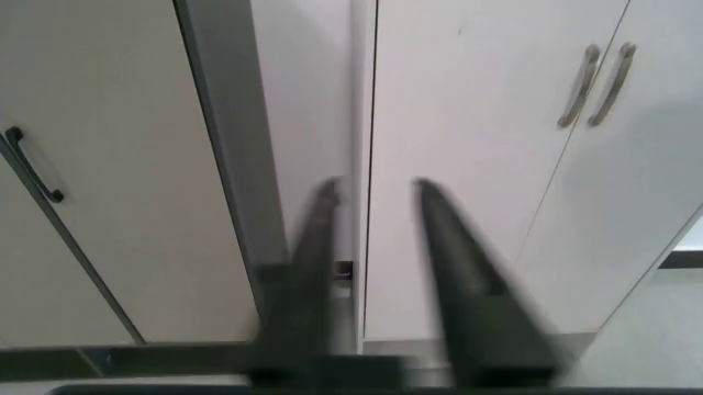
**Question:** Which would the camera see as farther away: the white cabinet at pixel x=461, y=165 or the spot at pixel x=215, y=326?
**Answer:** the spot at pixel x=215, y=326

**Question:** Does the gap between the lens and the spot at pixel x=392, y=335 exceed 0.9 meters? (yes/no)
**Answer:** no

